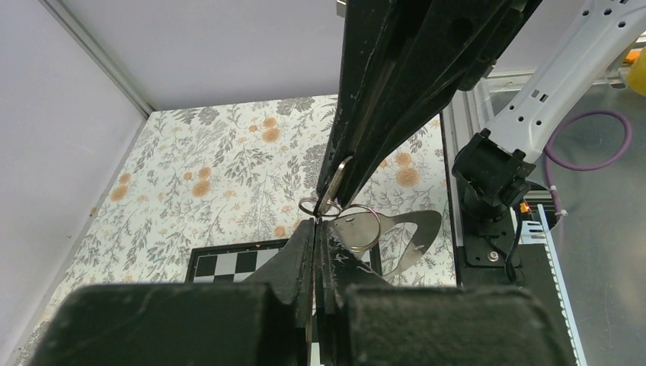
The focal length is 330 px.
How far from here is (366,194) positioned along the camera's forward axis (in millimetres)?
570

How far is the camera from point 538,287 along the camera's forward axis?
427 millimetres

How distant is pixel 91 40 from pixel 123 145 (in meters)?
0.236

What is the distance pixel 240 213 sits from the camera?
0.606 m

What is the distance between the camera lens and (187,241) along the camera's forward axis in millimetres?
595

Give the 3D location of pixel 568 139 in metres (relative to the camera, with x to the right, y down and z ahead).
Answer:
(0.411, -0.080, 0.545)

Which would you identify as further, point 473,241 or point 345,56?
point 473,241

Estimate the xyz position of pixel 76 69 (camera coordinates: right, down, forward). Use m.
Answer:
(-0.523, -0.246, 0.683)

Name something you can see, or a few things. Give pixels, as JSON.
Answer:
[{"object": "keyring", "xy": [312, 206]}]

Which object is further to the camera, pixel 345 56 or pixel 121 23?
pixel 121 23

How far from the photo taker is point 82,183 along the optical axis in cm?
69.5

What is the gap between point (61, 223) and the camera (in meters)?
0.649

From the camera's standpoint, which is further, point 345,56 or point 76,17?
point 76,17

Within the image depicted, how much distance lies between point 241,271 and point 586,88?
1.670 ft

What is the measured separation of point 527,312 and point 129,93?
3.110 feet

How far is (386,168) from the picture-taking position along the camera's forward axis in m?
0.592

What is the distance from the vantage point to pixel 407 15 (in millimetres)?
103

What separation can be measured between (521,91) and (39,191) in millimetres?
810
